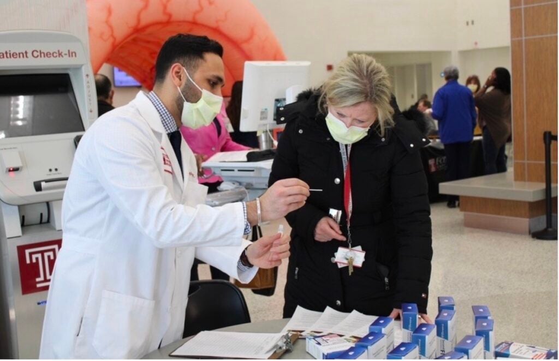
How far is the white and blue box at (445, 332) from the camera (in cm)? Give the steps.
Endpoints: (445, 309), (445, 353)
Actual size ≈ 12.1 cm
Size in the image = 353 − 309 = 44 px
Focal length ≈ 670 px
Depth = focal length × actual size / size in the image = 670 × 12.1 / 44 = 184.2 cm
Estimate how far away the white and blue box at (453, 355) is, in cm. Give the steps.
Endpoints: (435, 358), (467, 358)
Actual size ≈ 7.8 cm
Size in the image = 467 − 435 = 32 px
Depth = focal length × actual size / size in the image = 670 × 7.8 / 32 = 163.3 cm
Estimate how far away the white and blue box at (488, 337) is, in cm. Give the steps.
Endpoints: (484, 318), (485, 359)
Actual size ≈ 10.6 cm
Size in the image = √((485 − 484)² + (359 − 318)²) = 41 px
Depth = focal length × actual size / size in the image = 670 × 10.6 / 41 = 173.2 cm
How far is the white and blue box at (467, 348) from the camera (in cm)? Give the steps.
Endpoints: (454, 348), (484, 348)
Actual size ≈ 7.4 cm
Size in the image = 484 − 454 = 30 px
Depth = focal length × actual size / size in the image = 670 × 7.4 / 30 = 165.3 cm
